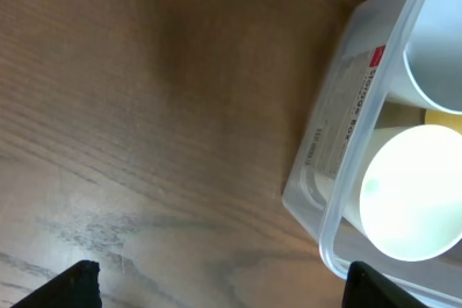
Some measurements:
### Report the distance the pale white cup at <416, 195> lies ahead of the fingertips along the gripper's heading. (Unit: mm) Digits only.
109

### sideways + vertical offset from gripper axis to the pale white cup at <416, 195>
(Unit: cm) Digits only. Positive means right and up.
(11.4, -4.5)

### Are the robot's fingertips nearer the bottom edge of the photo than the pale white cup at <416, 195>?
yes

